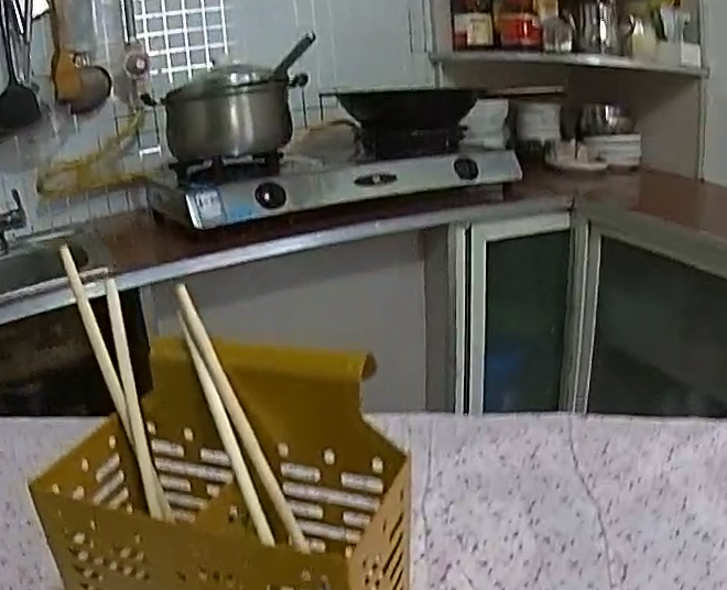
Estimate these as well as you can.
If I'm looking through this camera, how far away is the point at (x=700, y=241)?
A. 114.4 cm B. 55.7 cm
A
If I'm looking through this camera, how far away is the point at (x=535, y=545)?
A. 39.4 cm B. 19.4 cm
A
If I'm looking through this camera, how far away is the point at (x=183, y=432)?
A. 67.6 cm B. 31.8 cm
B
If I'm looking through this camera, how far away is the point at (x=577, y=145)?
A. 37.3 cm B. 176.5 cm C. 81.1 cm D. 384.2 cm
B
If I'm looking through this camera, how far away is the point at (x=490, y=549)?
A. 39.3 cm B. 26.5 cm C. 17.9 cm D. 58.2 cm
A
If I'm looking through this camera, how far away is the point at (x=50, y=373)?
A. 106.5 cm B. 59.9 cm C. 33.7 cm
A
